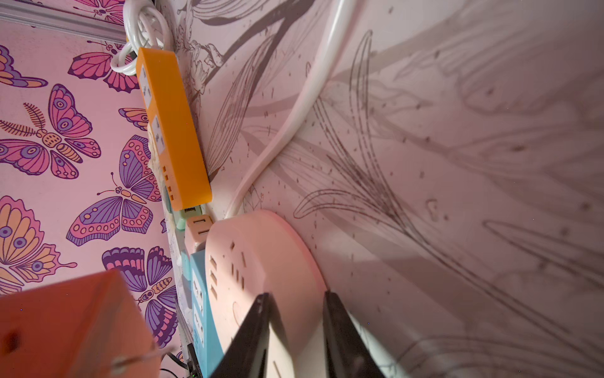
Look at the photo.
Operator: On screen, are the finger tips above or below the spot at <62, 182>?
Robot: below
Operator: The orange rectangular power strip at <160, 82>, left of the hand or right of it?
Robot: left
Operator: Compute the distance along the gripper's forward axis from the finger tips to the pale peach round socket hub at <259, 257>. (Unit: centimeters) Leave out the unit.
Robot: 1.2
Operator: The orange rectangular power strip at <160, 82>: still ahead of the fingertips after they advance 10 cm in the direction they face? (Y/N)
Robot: Y
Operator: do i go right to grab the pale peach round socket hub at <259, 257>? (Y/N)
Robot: N
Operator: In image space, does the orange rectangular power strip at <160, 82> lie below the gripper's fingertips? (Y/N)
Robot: N
